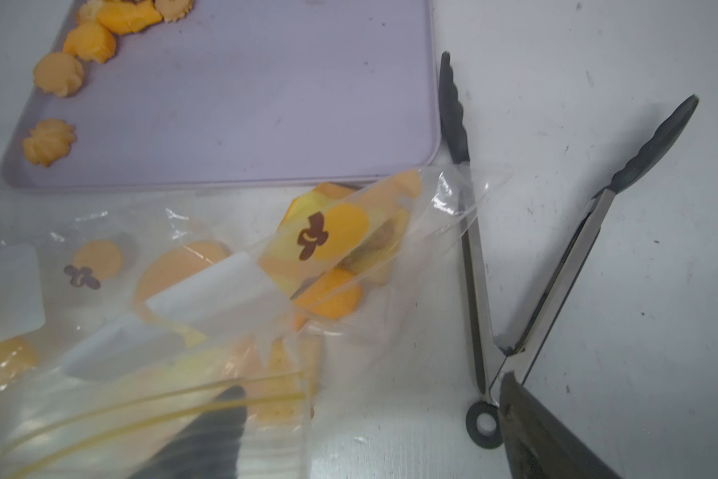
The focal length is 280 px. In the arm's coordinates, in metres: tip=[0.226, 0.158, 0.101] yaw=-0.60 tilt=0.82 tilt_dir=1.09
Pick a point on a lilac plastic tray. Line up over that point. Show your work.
Lilac plastic tray: at (283, 88)
Going straight down, the gripper lands at: (368, 371)
Gap right in the image: about -0.075 m
Gap up in the image: about 0.220 m
Image right, in the arm's axes = (cos(yaw), sin(yaw)) = (cos(-0.60), sin(-0.60)) = (0.825, -0.565)
Image up, in the arm's axes = (-sin(yaw), cos(yaw)) = (0.565, 0.825)
Move = gap right * image right + gap up * image up = -0.075 * (0.825, -0.565) + 0.220 * (0.565, 0.825) = (0.062, 0.224) m
Target = tip + move = (0.226, 0.158) + (0.062, 0.224) = (0.288, 0.382) m
Length of the move = sqrt(0.062^2 + 0.224^2) = 0.232 m
Already lined up (within 0.02 m)? 0.232 >= 0.02, so no
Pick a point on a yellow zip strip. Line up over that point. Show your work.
Yellow zip strip: at (216, 406)
Going straight down, the gripper lands at: (368, 371)
Gap right in the image: about -0.036 m
Gap up in the image: about -0.002 m
Image right, in the arm's axes = (cos(yaw), sin(yaw)) = (cos(-0.60), sin(-0.60)) = (0.825, -0.565)
Image up, in the arm's axes = (-sin(yaw), cos(yaw)) = (0.565, 0.825)
Move = gap right * image right + gap up * image up = -0.036 * (0.825, -0.565) + (-0.002) * (0.565, 0.825) = (-0.031, 0.019) m
Target = tip + move = (0.226, 0.158) + (-0.031, 0.019) = (0.195, 0.177) m
Length of the move = sqrt((-0.031)^2 + 0.019^2) = 0.036 m
Already lined up (within 0.02 m)? 0.036 >= 0.02, so no
